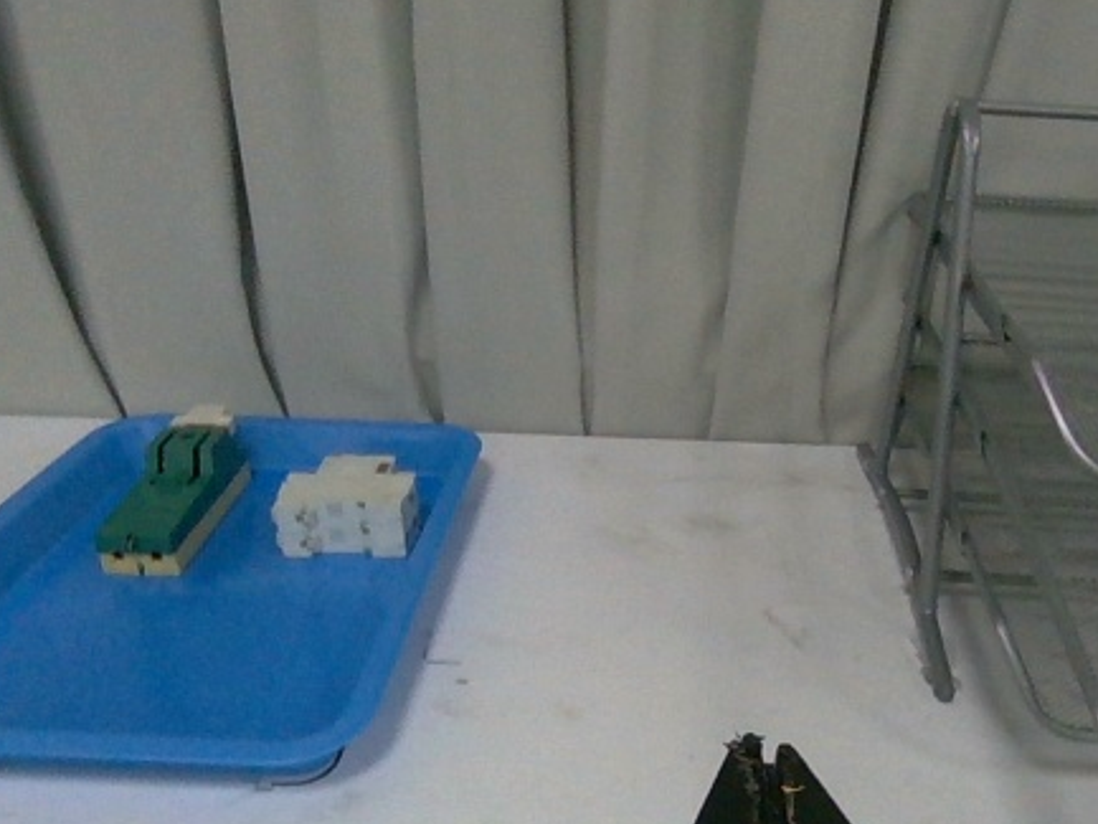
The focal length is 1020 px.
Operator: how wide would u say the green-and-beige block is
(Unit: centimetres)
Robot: 5.7 centimeters
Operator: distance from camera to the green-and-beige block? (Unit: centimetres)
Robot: 61.0 centimeters
